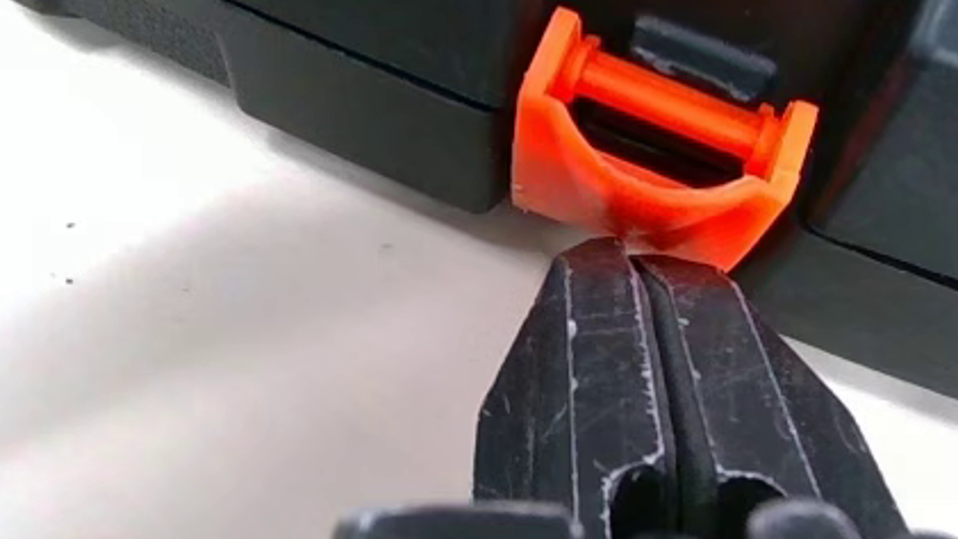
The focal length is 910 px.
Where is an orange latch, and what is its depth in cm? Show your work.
Location: (626, 151)
Endpoints: (519, 99), (789, 203)
Size in pixels = sqrt((789 - 519)**2 + (203 - 99)**2) = 289 px
Actual size ~ 2.7 cm
Depth = focal length * actual size / size in pixels = 910 * 2.7 / 289 = 8.5 cm
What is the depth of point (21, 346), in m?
0.11
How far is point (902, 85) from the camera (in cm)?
8.0
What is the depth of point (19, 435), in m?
0.10
